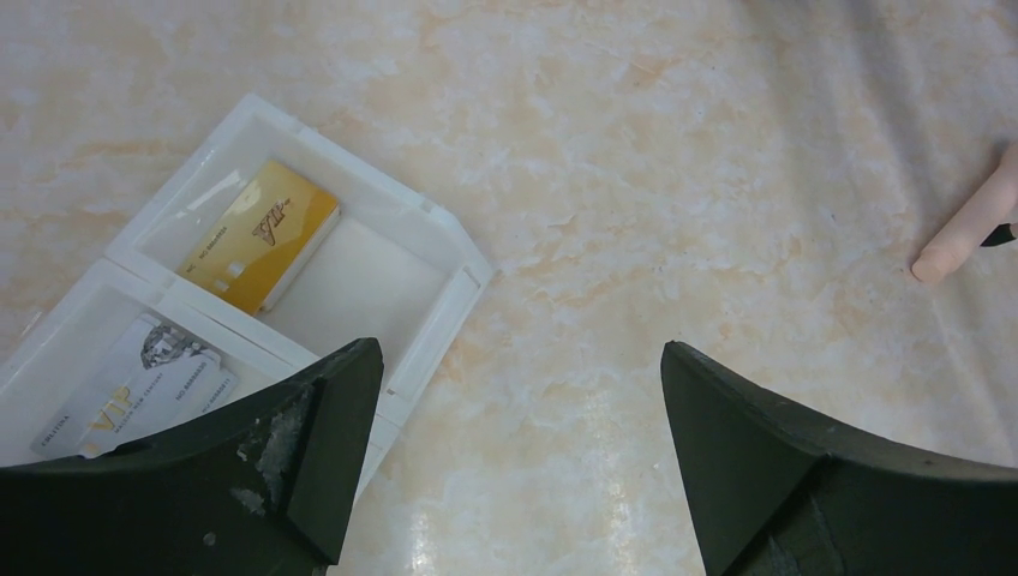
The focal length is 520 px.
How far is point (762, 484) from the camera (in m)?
0.086
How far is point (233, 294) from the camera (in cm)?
32.2
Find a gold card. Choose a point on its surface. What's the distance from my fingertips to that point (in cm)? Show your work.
Where the fingertips would meet: pixel (517, 355), depth ≈ 14.9 cm
Gold card: pixel (277, 221), depth ≈ 33.8 cm
Forward = object depth − fingertip depth = 33.8 − 14.9 = 18.9 cm
Right of the fingertips ≈ -15.7 cm
Down from the fingertips ≈ -6.3 cm
Straight-line distance = √(forward² + right² + down²) = √(18.9² + (-15.7)² + (-6.3)²) = 25.4 cm
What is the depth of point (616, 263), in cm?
41.7
